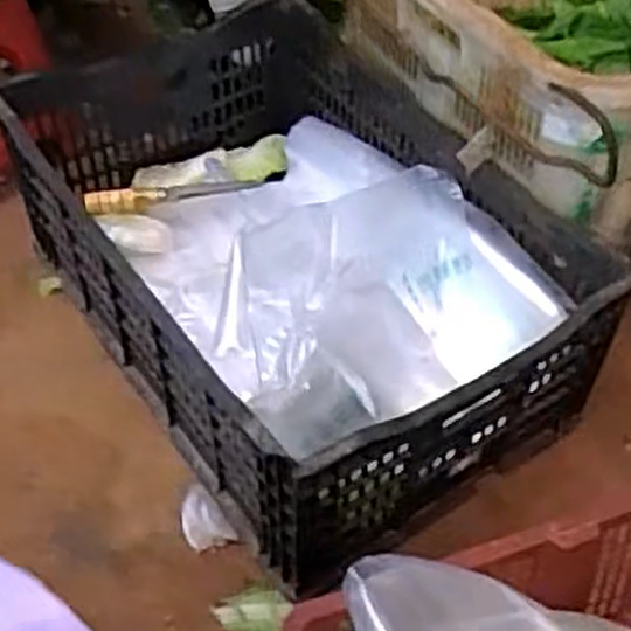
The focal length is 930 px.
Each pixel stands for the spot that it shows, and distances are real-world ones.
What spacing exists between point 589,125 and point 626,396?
0.34 metres

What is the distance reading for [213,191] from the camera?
1.11m

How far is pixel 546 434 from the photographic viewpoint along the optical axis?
972 mm

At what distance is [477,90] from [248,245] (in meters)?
0.28

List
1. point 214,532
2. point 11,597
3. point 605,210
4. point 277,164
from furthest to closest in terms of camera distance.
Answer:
point 277,164
point 605,210
point 214,532
point 11,597

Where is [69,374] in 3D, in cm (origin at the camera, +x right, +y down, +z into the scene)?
(-27.5, 6.6, 105.7)

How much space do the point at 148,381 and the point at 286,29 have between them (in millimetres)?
463

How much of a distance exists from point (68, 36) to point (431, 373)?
2.877 feet

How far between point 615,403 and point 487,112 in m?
0.36

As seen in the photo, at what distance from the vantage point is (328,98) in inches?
45.76

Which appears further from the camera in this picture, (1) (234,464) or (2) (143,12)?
(2) (143,12)

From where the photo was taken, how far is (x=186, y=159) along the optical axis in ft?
3.90

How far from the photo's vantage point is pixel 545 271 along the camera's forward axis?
0.92 metres

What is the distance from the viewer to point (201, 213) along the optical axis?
1.12m

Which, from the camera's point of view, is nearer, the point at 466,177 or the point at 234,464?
the point at 234,464

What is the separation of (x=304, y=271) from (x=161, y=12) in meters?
0.81

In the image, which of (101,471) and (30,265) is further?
(30,265)

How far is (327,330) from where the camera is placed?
0.87m

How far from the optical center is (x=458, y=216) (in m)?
0.98

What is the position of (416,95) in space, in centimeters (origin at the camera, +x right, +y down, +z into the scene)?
(11.3, -24.5, 104.6)

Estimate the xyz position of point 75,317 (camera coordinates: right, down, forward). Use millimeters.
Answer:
(-280, 2, 1105)

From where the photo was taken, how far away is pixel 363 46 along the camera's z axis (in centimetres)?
109.1

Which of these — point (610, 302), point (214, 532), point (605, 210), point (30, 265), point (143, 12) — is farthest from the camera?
point (143, 12)
